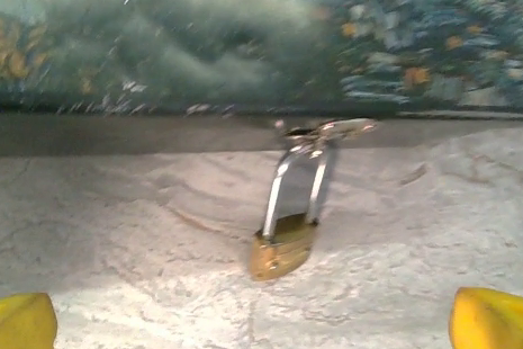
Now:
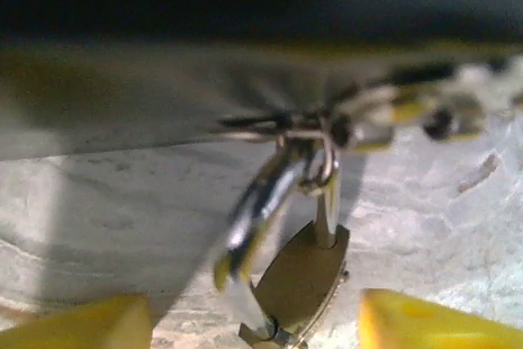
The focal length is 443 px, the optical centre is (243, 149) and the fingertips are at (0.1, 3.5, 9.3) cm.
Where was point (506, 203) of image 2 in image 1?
[432, 193]
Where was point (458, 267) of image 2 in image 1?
[401, 226]
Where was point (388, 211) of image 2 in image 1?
[359, 190]
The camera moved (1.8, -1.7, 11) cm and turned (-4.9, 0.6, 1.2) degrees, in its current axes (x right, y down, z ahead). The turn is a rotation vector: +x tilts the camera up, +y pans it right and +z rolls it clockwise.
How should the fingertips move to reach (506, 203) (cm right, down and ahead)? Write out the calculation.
Same point in image 1: (432, 193)
Lens distortion: small
Corrected for the turn = (432, 193) rotated by (4.9, -0.6, -1.2) degrees = (426, 151)
Parallax in x = 426 - 506 = -80 px
Pixels from centre = 426 - 243 = 183 px
Depth = (focal length * move right - pixels from centre * move ahead) / parallax = (443 * 1.8 - 183 * 11) / (-80) = (797.4 - 2013) / (-80) = -1215.6 / (-80) = 15.2 cm
Right of the camera = (x - centre x) * depth / focal length = (506 - 243) * 15.2 / 443 = 9.0 cm
Down from the camera = (y - centre y) * depth / focal length = (203 - 149) * 15.2 / 443 = 1.9 cm
Offset = (right, down, depth) - fingertips = (9.0, 1.9, 15.2) - (0.1, 3.5, 9.3) = (8.9, -1.6, 5.9) cm
Between the fingers? no
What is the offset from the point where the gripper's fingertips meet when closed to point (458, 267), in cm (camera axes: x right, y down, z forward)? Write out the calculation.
Same point in image 1: (401, 226)
Lens distortion: small
Corrected for the turn = (401, 226) rotated by (4.9, -0.6, -1.2) degrees = (395, 184)
Parallax in y = 184 - 267 = -83 px
Pixels from centre = 184 - 149 = 35 px
Depth = (focal length * move down - pixels from centre * move ahead) / parallax = (443 * (-1.7) - 35 * 11) / (-83) = (-753.1 - 385) / (-83) = -1138.1 / (-83) = 13.7 cm
Right of the camera = (x - centre x) * depth / focal length = (458 - 243) * 13.7 / 443 = 6.6 cm
Down from the camera = (y - centre y) * depth / focal length = (267 - 149) * 13.7 / 443 = 3.6 cm
Offset = (right, down, depth) - fingertips = (6.6, 3.6, 13.7) - (0.1, 3.5, 9.3) = (6.5, 0.1, 4.4) cm
Between the fingers? no
